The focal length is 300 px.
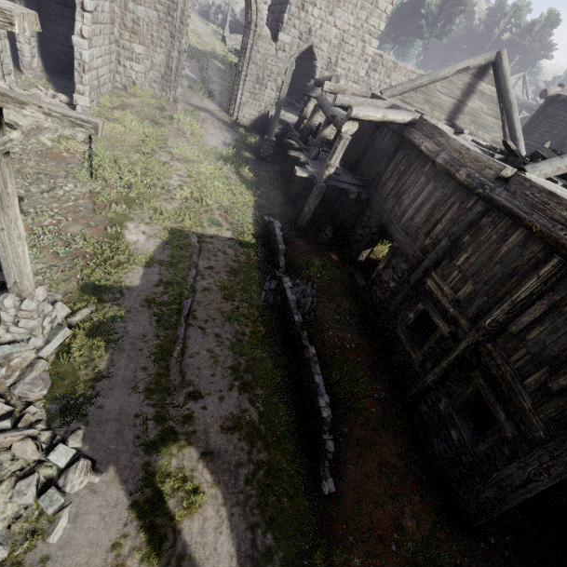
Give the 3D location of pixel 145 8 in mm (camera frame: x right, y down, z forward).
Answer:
(-7107, -14161, 15391)

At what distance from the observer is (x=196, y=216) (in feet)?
36.4

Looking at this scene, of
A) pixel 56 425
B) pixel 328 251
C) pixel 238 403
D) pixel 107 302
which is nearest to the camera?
pixel 56 425

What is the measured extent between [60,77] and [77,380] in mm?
17638

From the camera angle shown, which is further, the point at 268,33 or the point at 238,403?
the point at 268,33

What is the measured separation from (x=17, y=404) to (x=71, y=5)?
1928 centimetres

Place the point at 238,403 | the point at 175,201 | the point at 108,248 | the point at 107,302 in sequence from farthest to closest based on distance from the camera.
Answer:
1. the point at 175,201
2. the point at 108,248
3. the point at 107,302
4. the point at 238,403

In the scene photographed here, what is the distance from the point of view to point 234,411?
647cm

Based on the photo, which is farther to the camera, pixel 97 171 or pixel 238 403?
pixel 97 171

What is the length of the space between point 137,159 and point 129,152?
0.77 metres

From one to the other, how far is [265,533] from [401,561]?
2.78 meters

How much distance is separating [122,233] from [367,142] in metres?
10.4

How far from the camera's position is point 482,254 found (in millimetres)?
7057

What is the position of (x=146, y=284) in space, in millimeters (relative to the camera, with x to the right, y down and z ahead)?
(-3709, 24, 8122)

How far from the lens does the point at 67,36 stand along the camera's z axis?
15.4 meters

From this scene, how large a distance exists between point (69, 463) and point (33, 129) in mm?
5096

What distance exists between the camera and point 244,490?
5486 millimetres

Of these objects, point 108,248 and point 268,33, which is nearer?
point 108,248

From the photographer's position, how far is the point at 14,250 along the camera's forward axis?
4.97m

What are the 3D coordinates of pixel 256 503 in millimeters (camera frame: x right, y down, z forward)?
(-490, 3978, 5421)

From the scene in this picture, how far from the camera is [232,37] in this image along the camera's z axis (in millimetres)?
38318

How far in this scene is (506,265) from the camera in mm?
6513

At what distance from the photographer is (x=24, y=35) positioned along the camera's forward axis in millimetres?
13783
